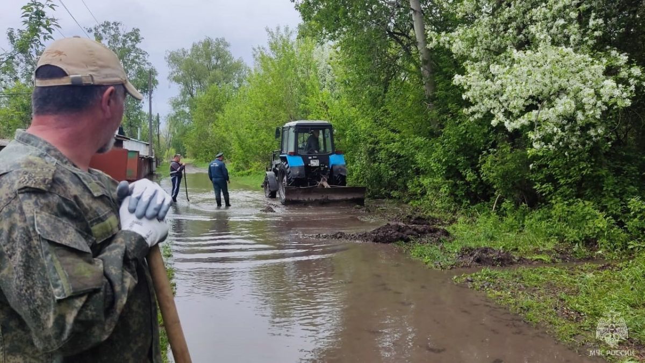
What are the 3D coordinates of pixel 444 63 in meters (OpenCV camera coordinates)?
(3.21, -3.11, 12.67)

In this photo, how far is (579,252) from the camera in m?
7.36

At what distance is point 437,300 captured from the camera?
563 cm

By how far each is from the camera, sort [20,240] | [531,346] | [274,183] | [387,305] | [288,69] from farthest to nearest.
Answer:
[288,69] > [274,183] > [387,305] > [531,346] > [20,240]

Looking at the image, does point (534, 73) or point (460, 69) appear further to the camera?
point (460, 69)

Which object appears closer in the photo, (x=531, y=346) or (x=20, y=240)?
(x=20, y=240)

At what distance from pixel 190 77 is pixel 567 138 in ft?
182

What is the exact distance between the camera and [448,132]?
37.8 ft

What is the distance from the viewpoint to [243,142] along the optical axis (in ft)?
108

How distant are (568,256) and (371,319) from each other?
12.9 ft

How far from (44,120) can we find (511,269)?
6398 millimetres

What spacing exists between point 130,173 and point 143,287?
25.4 ft

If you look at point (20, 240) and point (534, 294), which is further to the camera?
point (534, 294)

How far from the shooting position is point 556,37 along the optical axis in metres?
8.45

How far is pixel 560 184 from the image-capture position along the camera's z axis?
29.0 feet

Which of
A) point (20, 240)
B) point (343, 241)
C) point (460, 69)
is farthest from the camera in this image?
point (460, 69)

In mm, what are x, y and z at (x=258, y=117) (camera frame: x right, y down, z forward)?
(-3752, -3768, 28344)

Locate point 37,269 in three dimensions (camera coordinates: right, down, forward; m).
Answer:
(-0.78, 0.24, 1.31)

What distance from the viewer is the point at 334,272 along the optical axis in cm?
695

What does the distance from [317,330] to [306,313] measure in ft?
1.77

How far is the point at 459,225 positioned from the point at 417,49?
661 cm

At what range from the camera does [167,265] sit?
7.36 meters

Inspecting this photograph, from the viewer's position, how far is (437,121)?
12.8 meters
